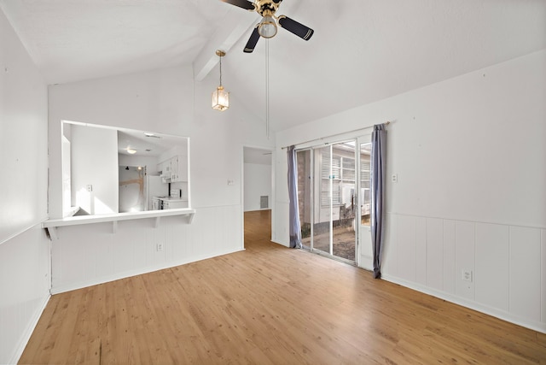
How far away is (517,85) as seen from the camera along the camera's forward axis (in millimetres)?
2088

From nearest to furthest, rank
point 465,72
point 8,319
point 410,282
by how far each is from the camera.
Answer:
point 8,319 < point 465,72 < point 410,282

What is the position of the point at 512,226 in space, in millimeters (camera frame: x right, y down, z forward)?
(2363, 430, 2121)

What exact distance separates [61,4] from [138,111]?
1.76 m

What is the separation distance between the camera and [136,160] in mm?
6070

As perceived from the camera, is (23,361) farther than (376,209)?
No

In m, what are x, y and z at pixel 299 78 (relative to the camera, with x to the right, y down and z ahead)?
(0.41, -1.59, 3.27)

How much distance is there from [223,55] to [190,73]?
105 cm

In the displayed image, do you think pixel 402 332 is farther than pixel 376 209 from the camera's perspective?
No

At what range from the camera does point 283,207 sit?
4.82 meters

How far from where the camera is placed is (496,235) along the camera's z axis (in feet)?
7.25

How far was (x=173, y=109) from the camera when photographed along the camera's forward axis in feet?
11.8

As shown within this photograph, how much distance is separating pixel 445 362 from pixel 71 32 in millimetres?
4064

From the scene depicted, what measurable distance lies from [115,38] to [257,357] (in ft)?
10.6

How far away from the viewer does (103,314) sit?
7.39 ft

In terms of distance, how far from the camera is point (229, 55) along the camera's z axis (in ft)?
11.0

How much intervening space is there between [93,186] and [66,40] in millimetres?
2920

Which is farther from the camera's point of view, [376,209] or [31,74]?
[376,209]

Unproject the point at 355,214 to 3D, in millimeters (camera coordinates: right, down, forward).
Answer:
(1360, 536, 3549)

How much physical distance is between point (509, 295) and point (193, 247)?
162 inches

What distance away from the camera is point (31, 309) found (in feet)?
6.66

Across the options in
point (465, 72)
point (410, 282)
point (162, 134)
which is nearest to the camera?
point (465, 72)

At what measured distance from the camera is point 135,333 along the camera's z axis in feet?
6.44
